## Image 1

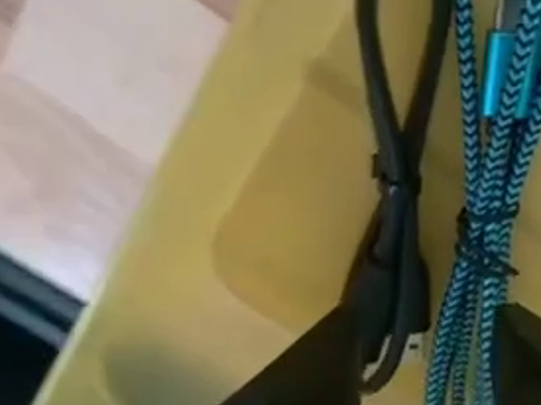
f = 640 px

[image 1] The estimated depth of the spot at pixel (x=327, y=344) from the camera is 8.8 cm.
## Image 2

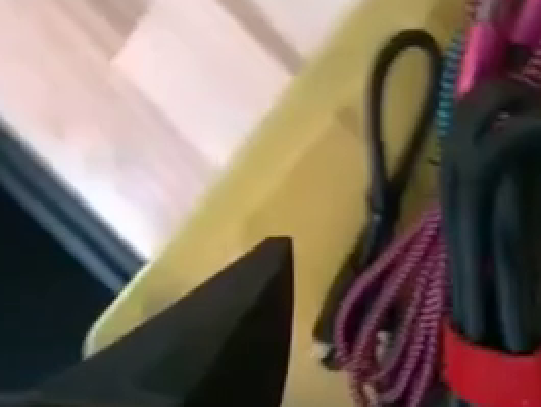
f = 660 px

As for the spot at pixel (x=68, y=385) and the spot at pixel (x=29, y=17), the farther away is the spot at pixel (x=29, y=17).
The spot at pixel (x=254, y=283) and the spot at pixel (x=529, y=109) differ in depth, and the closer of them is the spot at pixel (x=254, y=283).
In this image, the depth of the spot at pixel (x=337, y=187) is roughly 20.5 cm.
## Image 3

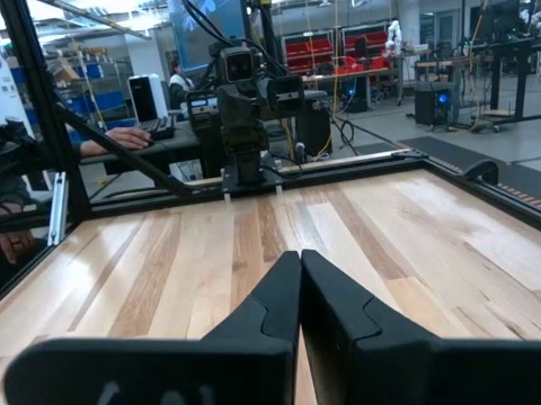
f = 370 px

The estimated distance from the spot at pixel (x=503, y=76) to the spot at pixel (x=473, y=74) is 40.7 cm.
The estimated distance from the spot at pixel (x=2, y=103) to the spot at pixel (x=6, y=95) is 10.6 cm.
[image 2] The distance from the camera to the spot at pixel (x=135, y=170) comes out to 23.6 cm.
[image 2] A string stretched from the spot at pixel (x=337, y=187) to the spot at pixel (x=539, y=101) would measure 9.7 cm.
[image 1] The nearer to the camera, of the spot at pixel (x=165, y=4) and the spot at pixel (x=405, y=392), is the spot at pixel (x=165, y=4).
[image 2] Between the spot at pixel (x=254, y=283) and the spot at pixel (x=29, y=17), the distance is 17.3 cm.
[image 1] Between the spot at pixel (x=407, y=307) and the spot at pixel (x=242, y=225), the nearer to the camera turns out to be the spot at pixel (x=407, y=307).
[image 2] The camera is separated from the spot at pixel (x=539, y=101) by 11.3 cm.
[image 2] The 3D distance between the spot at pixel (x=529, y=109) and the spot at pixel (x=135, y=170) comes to 15.4 cm.
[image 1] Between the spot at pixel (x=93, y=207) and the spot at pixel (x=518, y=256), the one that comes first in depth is the spot at pixel (x=518, y=256).
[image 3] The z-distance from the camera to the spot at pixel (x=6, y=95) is 370.0 cm.
